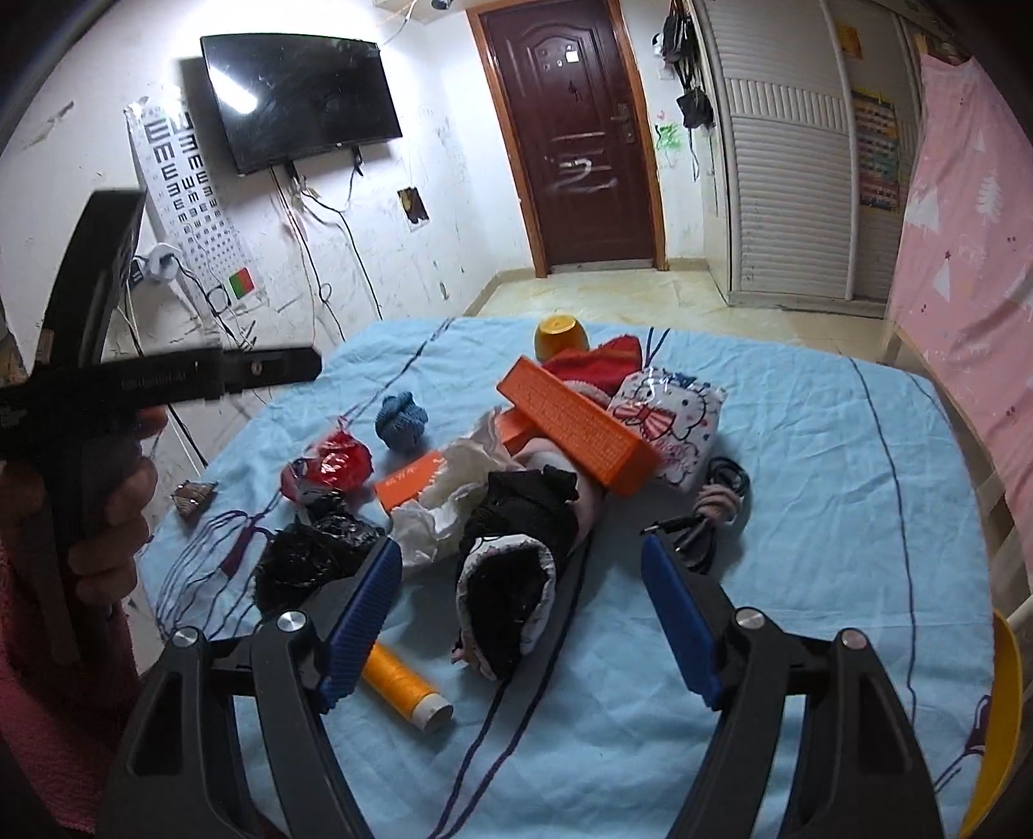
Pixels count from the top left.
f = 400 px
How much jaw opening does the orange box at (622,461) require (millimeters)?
About 24 mm, judging by the image.
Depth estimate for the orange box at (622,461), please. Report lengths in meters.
Its depth is about 0.154 m.
